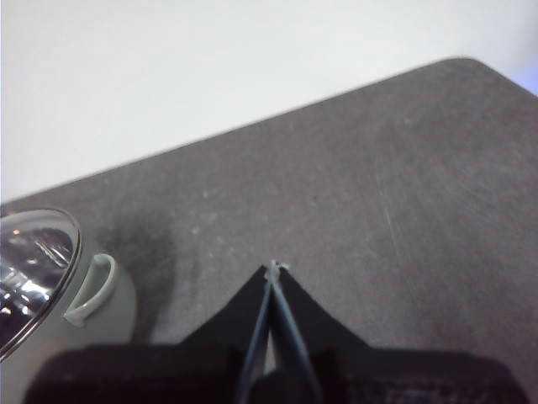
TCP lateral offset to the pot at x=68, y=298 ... 19.2 cm to the left
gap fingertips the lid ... 44.2 cm
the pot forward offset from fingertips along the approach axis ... 18.2 cm
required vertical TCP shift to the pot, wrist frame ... 14.0 cm down
